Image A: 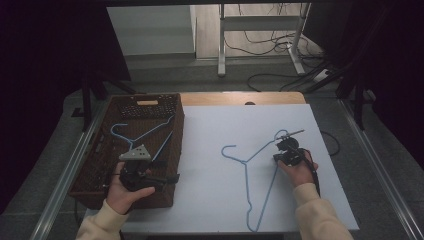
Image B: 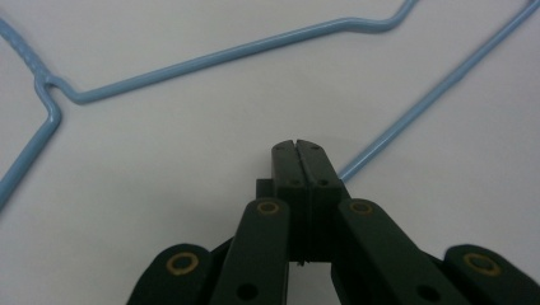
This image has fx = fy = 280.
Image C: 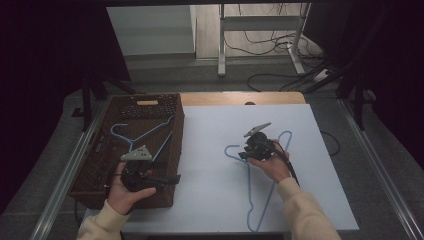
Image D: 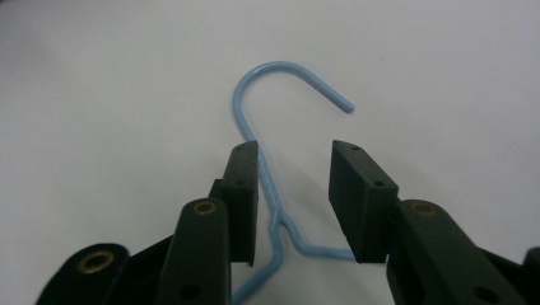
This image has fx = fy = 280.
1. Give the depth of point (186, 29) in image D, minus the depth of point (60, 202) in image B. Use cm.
5.0cm
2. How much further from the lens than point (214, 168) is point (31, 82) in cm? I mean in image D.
2.1cm
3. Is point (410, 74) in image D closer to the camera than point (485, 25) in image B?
nope
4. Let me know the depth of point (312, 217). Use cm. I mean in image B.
7.5cm
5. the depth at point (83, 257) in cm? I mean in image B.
11.1cm
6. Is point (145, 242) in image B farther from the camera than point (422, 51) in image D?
nope
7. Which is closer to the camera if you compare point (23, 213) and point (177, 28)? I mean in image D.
point (23, 213)
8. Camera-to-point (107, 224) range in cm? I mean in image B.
11.3cm
